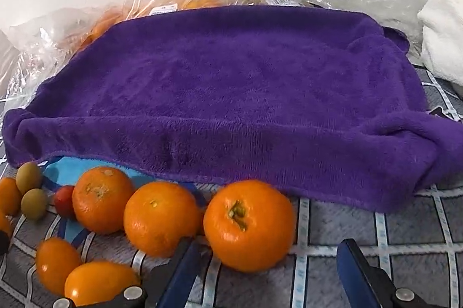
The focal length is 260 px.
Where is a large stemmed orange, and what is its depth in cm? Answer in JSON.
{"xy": [248, 224], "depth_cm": 10.2}
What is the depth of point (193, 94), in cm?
20.1
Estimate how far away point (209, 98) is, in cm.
19.6
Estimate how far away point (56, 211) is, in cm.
13.2
